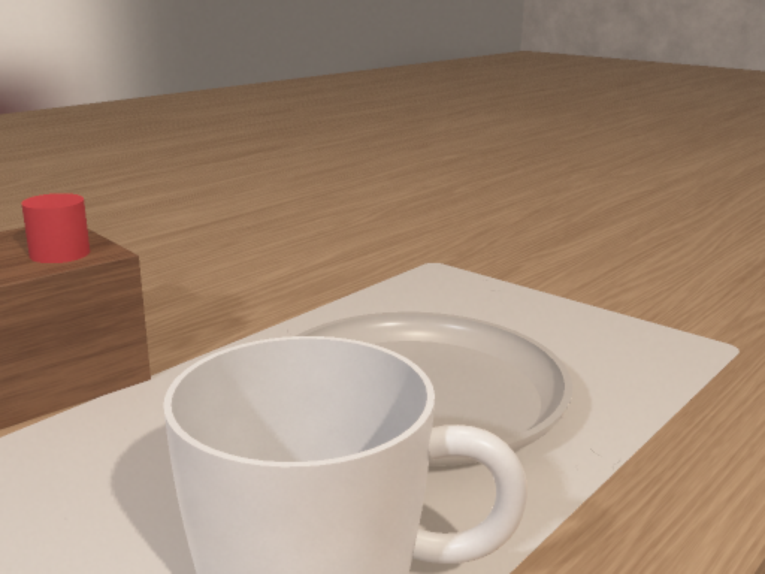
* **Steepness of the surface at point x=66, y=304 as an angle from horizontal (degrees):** 90°
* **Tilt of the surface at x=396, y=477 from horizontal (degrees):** 87°
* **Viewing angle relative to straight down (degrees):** 69°
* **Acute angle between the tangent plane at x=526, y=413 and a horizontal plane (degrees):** 0°
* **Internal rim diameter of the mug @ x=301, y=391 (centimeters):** 8.1 cm
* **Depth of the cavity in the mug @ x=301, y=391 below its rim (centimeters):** 6.6 cm
